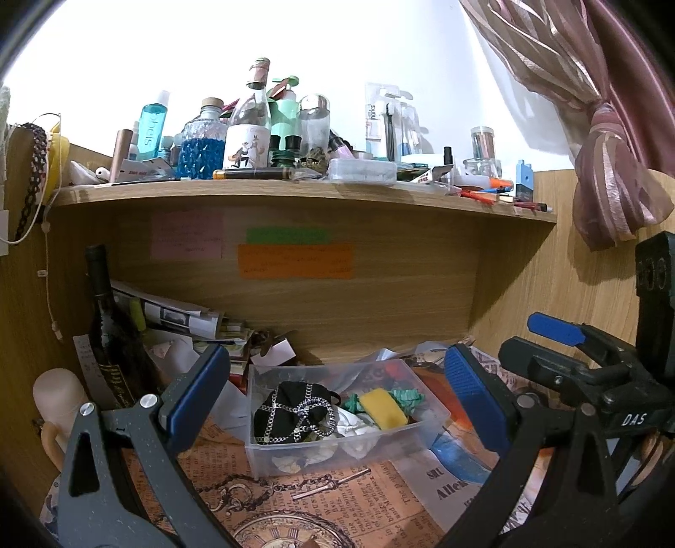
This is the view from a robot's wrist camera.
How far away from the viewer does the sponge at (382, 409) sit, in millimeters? 282 mm
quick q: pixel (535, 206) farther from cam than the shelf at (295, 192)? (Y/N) Y
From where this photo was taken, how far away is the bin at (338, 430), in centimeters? 27.2 cm
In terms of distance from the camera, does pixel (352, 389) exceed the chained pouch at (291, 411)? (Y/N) Y
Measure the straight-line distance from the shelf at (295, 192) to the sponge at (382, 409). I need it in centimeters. 26.4 cm
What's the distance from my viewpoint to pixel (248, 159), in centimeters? 23.6 cm
